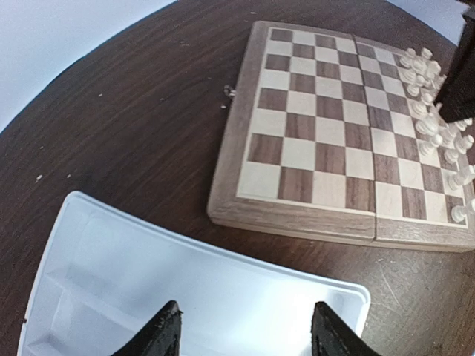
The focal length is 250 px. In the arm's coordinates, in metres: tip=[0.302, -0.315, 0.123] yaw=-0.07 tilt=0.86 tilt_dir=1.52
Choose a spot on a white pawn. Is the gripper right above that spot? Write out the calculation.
White pawn: pixel (427, 147)
Spot straight below the gripper: (249, 304)
Gap right in the image ≈ 0.196 m
Gap up in the image ≈ 0.138 m
Image right, in the arm's axes = (cos(yaw), sin(yaw)) = (cos(-0.07), sin(-0.07)) = (0.998, -0.070)
Image up, in the arm's axes = (-sin(yaw), cos(yaw)) = (0.070, 0.998)
Move = gap right · image right + gap up · image up = 0.196 · (0.998, -0.070) + 0.138 · (0.070, 0.998) = (0.205, 0.124) m
Target = tip + move = (0.302, -0.315) + (0.205, 0.124) = (0.507, -0.191) m
Distance to move = √(0.205² + 0.124²) = 0.240 m
Lined up (within 0.02 m)? 0.240 ≥ 0.02, so no
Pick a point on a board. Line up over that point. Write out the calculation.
Board: pixel (320, 162)
Spot straight below the gripper: (249, 304)
Gap right in the image ≈ 0.065 m
Gap up in the image ≈ 0.118 m
Image right, in the arm's axes = (cos(yaw), sin(yaw)) = (cos(-0.07), sin(-0.07)) = (0.998, -0.070)
Image up, in the arm's axes = (-sin(yaw), cos(yaw)) = (0.070, 0.998)
Move = gap right · image right + gap up · image up = 0.065 · (0.998, -0.070) + 0.118 · (0.070, 0.998) = (0.073, 0.113) m
Target = tip + move = (0.302, -0.315) + (0.073, 0.113) = (0.375, -0.202) m
Distance to move = √(0.073² + 0.113²) = 0.135 m
Lined up before moving (within 0.02 m)? 0.135 ≥ 0.02, so no
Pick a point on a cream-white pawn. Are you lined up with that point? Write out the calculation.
Cream-white pawn: pixel (457, 179)
Spot straight below the gripper: (249, 304)
Gap right in the image ≈ 0.216 m
Gap up in the image ≈ 0.095 m
Image right, in the arm's axes = (cos(yaw), sin(yaw)) = (cos(-0.07), sin(-0.07)) = (0.998, -0.070)
Image up, in the arm's axes = (-sin(yaw), cos(yaw)) = (0.070, 0.998)
Move = gap right · image right + gap up · image up = 0.216 · (0.998, -0.070) + 0.095 · (0.070, 0.998) = (0.222, 0.080) m
Target = tip + move = (0.302, -0.315) + (0.222, 0.080) = (0.524, -0.235) m
Distance to move = √(0.222² + 0.080²) = 0.236 m
Lined up (within 0.02 m)? 0.236 ≥ 0.02, so no
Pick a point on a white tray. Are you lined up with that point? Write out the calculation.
White tray: pixel (111, 268)
Spot straight below the gripper: (249, 304)
Gap right in the image ≈ -0.128 m
Gap up in the image ≈ 0.023 m
Image right, in the arm's axes = (cos(yaw), sin(yaw)) = (cos(-0.07), sin(-0.07)) = (0.998, -0.070)
Image up, in the arm's axes = (-sin(yaw), cos(yaw)) = (0.070, 0.998)
Move = gap right · image right + gap up · image up = -0.128 · (0.998, -0.070) + 0.023 · (0.070, 0.998) = (-0.126, 0.032) m
Target = tip + move = (0.302, -0.315) + (-0.126, 0.032) = (0.176, -0.283) m
Distance to move = √((-0.126)² + 0.032²) = 0.130 m
Lined up (within 0.02 m)? 0.130 ≥ 0.02, so no
